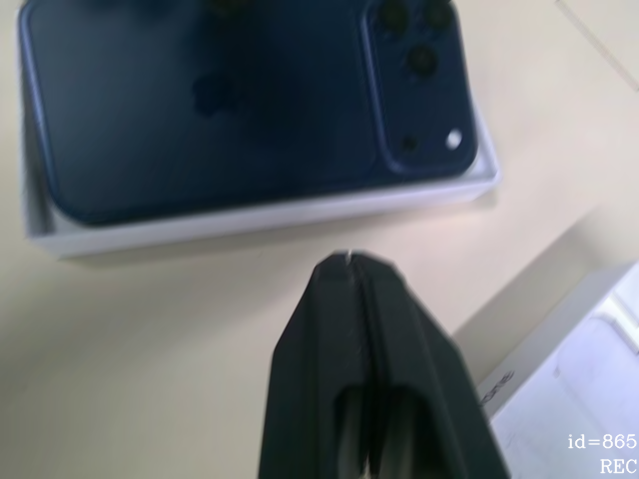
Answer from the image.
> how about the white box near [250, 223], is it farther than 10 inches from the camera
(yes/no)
no
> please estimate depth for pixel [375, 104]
5.8 inches
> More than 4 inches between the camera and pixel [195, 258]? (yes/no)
yes
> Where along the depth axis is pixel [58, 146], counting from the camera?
4.8 inches
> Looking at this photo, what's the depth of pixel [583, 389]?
5.7 inches
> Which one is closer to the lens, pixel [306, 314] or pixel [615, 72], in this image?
pixel [306, 314]
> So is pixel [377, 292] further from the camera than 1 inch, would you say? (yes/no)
yes
